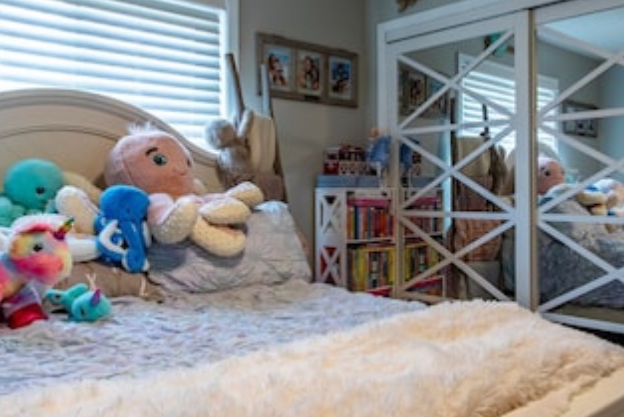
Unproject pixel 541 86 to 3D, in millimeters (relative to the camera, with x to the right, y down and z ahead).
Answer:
(1104, -584, 2705)

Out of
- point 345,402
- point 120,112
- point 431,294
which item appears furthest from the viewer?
point 431,294

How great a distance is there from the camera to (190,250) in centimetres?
225

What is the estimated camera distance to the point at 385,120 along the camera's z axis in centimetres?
343

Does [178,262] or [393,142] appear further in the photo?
[393,142]

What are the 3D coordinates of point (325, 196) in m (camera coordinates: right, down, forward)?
(0.09, -0.07, 3.08)

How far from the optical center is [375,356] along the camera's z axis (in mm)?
1133

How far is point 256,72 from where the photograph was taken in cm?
315

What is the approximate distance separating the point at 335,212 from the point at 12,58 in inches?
60.1

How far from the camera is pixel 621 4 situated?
238 cm

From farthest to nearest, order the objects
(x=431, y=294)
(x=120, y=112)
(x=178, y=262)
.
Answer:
(x=431, y=294)
(x=120, y=112)
(x=178, y=262)

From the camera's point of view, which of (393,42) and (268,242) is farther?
(393,42)

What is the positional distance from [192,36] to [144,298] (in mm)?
1441

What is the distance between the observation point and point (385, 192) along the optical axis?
127 inches

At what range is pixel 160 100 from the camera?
9.55ft

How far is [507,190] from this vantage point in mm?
2833

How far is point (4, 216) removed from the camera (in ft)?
7.37

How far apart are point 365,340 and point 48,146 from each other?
1.75 meters

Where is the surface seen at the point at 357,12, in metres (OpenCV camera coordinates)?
(0.29, -1.19, 3.57)

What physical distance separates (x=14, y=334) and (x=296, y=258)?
1015 mm

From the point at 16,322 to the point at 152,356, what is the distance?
57 cm

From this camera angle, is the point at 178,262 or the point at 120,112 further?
the point at 120,112

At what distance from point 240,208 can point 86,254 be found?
1.76 feet
